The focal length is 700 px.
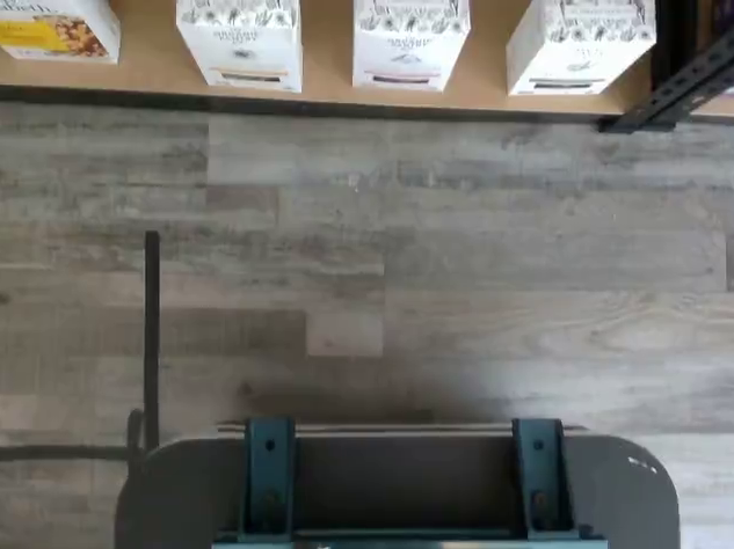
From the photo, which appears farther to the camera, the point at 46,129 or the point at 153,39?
the point at 46,129

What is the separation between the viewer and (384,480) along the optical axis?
2.068 feet

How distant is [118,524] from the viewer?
619 millimetres

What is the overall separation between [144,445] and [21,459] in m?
0.159

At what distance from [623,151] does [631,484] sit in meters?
0.518

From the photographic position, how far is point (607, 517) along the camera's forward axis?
2.148 ft

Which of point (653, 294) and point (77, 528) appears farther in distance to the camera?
point (653, 294)

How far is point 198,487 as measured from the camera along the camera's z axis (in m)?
0.623

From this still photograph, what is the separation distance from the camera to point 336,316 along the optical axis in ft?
3.141

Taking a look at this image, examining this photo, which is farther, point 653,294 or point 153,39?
point 653,294

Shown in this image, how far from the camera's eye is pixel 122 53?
90.4 centimetres

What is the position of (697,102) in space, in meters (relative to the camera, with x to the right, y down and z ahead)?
(0.415, -0.216, 0.884)

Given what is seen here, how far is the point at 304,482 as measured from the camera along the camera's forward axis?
62.8 cm

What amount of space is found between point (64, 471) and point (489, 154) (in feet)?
2.351

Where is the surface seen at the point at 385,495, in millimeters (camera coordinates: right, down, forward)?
(17, 199, 629)

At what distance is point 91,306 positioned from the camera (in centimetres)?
94.8

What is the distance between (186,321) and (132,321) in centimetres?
7.0

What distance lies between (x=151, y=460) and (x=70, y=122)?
21.83 inches

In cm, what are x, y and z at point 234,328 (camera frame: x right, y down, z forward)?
(-18.0, 7.3, 95.2)

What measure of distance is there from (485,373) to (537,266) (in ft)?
0.545

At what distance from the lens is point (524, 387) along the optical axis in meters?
0.956
